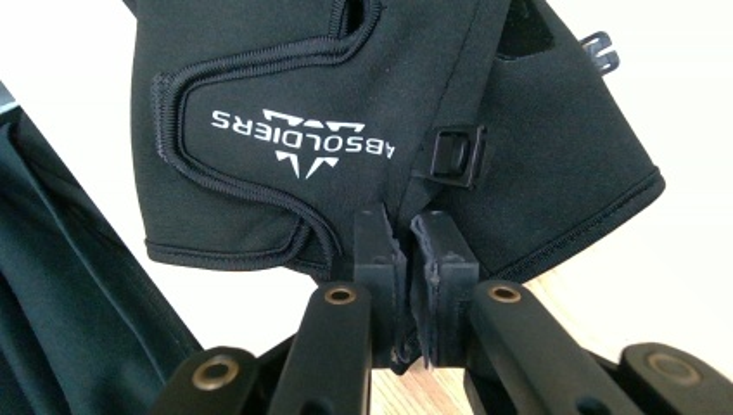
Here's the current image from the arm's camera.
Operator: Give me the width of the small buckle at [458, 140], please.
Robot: About 11 mm.
